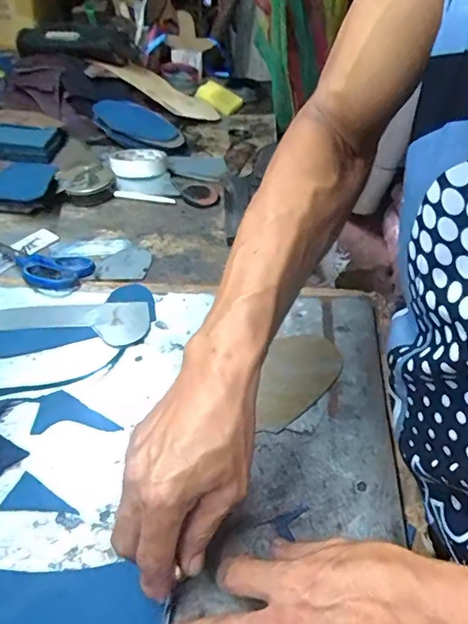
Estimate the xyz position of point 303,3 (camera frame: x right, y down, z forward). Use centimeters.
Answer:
(14.5, -63.9, 98.9)

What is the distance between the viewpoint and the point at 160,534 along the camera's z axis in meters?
0.30

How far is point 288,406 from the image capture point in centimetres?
44.1

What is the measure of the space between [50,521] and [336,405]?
0.792 feet

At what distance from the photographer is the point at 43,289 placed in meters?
0.55

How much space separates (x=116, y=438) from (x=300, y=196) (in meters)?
0.25

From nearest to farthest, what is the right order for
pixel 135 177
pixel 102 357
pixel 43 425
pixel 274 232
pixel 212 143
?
1. pixel 274 232
2. pixel 43 425
3. pixel 102 357
4. pixel 135 177
5. pixel 212 143

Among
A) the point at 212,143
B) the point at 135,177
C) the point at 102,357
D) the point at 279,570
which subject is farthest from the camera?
the point at 212,143

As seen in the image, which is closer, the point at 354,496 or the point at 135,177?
the point at 354,496

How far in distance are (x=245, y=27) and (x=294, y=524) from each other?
109.6cm

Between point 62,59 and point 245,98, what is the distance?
1.143ft

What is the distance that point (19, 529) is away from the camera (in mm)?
382

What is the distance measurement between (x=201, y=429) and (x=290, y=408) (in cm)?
15.3

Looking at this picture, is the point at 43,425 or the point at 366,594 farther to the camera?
the point at 43,425

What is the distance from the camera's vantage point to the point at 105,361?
0.48 meters

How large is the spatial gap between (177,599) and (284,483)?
109mm

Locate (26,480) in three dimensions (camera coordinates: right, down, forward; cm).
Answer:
(-15.8, 12.9, 40.7)

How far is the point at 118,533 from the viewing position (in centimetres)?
32.5

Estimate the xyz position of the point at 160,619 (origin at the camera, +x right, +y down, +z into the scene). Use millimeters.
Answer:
(-46, 197, 338)

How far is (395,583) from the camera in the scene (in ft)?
0.87

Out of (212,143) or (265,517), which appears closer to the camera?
(265,517)

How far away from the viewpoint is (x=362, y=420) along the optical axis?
0.43 metres

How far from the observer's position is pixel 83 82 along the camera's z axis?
0.92 metres
